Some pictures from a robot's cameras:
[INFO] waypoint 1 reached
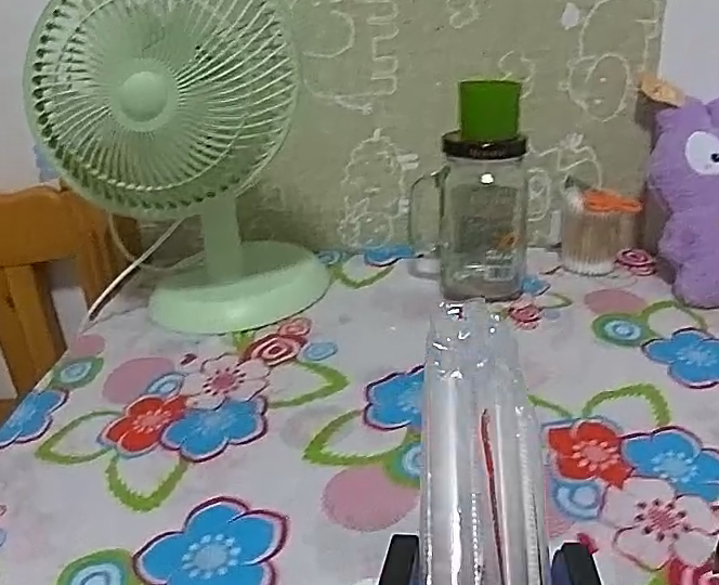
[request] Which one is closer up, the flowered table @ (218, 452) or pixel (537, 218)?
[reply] flowered table @ (218, 452)
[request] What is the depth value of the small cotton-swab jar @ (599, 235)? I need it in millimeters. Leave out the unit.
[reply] 592
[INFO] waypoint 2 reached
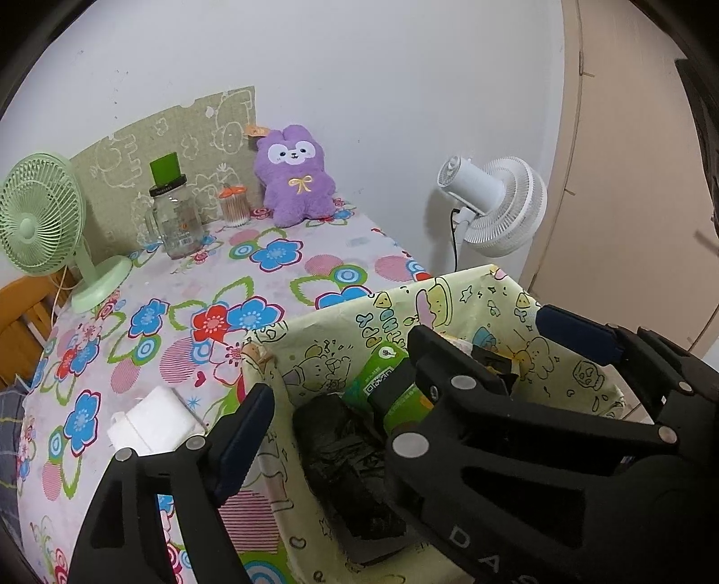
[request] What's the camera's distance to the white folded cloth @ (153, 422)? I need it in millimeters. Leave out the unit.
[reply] 175
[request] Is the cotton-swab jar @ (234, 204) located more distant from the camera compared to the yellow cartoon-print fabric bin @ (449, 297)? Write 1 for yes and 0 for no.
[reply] 1
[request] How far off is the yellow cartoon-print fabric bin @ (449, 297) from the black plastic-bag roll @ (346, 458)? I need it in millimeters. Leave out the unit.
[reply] 130
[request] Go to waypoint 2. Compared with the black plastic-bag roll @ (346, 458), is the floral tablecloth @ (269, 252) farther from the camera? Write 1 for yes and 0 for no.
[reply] 1
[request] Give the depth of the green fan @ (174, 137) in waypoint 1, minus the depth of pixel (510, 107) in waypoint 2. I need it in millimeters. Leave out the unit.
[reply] -150
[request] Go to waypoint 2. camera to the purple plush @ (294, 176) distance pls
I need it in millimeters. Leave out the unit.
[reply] 436
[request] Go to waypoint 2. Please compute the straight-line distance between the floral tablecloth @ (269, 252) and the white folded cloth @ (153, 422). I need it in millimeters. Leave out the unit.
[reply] 301
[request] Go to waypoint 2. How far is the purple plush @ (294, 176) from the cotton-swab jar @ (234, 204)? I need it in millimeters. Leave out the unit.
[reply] 131
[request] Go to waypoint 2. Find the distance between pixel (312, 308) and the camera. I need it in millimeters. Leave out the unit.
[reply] 312
